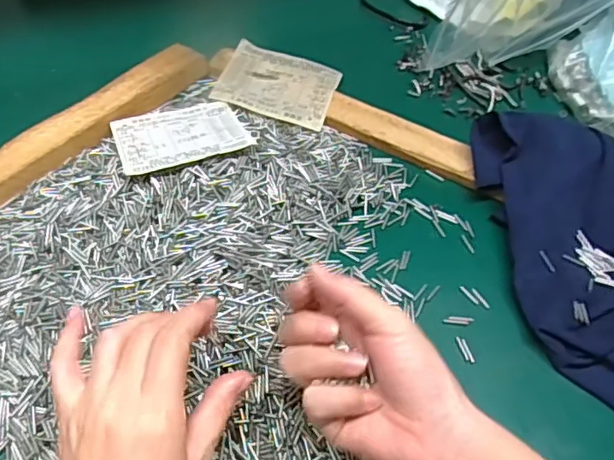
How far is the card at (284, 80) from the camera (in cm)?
54.9
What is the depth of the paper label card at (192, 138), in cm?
49.4
